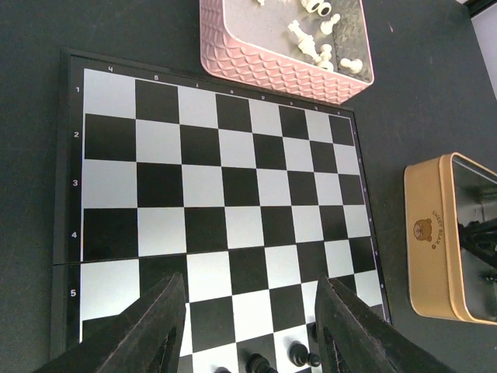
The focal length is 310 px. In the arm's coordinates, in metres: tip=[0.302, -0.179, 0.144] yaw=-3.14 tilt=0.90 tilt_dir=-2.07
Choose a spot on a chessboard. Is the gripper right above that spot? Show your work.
Chessboard: at (225, 184)
Spot straight below the gripper: (156, 288)
Error right in the image ≈ 0.044 m
Error up in the image ≈ 0.076 m
Image right, in the arm's axes = (cos(yaw), sin(yaw)) = (cos(-3.14), sin(-3.14)) = (-1.000, -0.002)
Image up, in the arm's axes = (-sin(yaw), cos(yaw)) = (0.002, -1.000)
Move = error right × image right + error up × image up = 0.044 × (-1.000, -0.002) + 0.076 × (0.002, -1.000) = (-0.044, -0.076) m
Target = tip + move = (0.302, -0.179) + (-0.044, -0.076) = (0.258, -0.255) m
Length of the move = √((-0.044)² + (-0.076)²) = 0.088 m
Lined up (within 0.02 m)? 0.088 ≥ 0.02, so no
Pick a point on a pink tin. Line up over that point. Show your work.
Pink tin: at (247, 25)
Spot straight below the gripper: (156, 288)
Error right in the image ≈ 0.065 m
Error up in the image ≈ 0.252 m
Image right, in the arm's axes = (cos(yaw), sin(yaw)) = (cos(-3.14), sin(-3.14)) = (-1.000, -0.002)
Image up, in the arm's axes = (-sin(yaw), cos(yaw)) = (0.002, -1.000)
Move = error right × image right + error up × image up = 0.065 × (-1.000, -0.002) + 0.252 × (0.002, -1.000) = (-0.064, -0.252) m
Target = tip + move = (0.302, -0.179) + (-0.064, -0.252) = (0.238, -0.431) m
Length of the move = √((-0.064)² + (-0.252)²) = 0.260 m
Lined up to begin with (within 0.02 m)? 0.260 ≥ 0.02, so no
